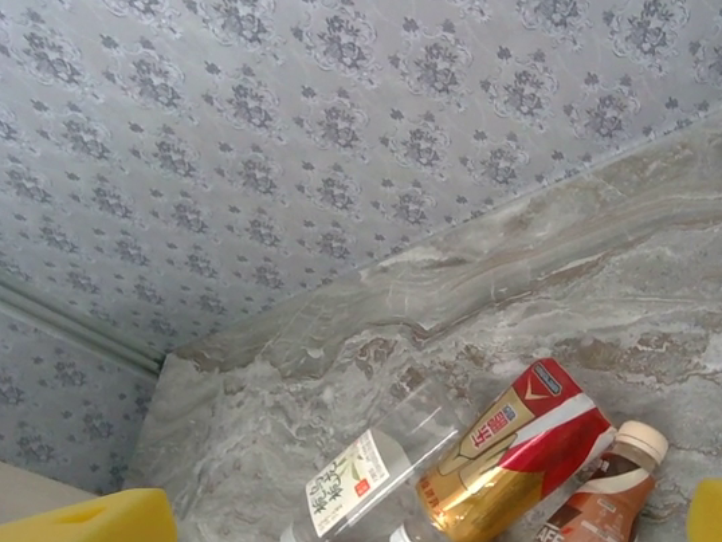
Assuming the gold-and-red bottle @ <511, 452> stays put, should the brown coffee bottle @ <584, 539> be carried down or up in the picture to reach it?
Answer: Up.
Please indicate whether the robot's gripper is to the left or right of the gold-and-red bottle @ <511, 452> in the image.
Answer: Left.
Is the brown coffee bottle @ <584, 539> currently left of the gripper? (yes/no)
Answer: No.
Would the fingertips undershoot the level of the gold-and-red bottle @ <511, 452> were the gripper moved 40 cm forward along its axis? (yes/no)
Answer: No.
